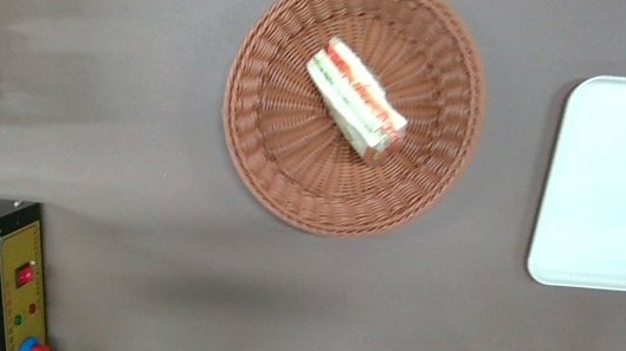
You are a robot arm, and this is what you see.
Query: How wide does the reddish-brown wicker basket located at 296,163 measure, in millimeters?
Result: About 298 mm, judging by the image.
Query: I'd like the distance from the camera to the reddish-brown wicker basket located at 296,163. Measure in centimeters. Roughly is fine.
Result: I'd say 59 cm.
